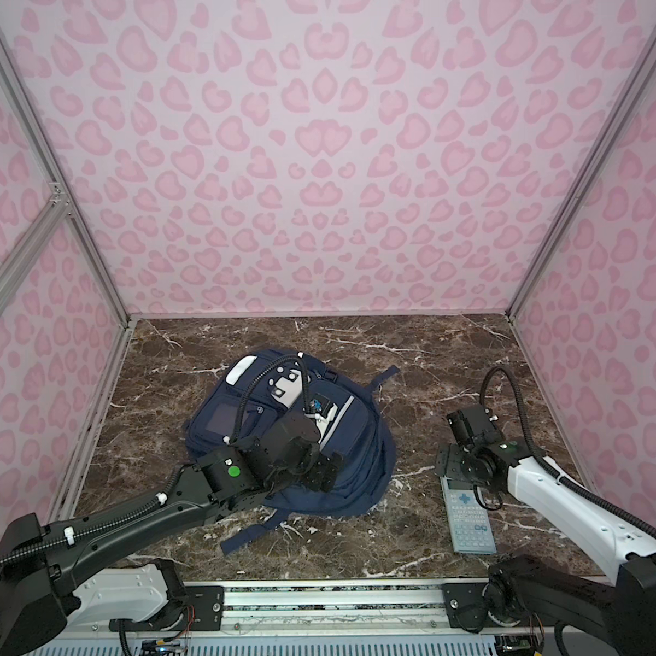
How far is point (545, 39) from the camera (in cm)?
75.4
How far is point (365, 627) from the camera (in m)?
0.733
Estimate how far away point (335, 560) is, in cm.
80.4
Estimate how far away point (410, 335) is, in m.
1.182
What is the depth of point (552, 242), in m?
1.047
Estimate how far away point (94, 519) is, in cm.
44.6
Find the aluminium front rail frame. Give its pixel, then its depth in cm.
(285, 613), 74.9 cm
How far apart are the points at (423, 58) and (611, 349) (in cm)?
72.8
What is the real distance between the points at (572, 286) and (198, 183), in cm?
95.1
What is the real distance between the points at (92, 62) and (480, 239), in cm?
95.9
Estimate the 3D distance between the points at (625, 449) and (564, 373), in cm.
24.3
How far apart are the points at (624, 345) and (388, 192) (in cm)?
61.3
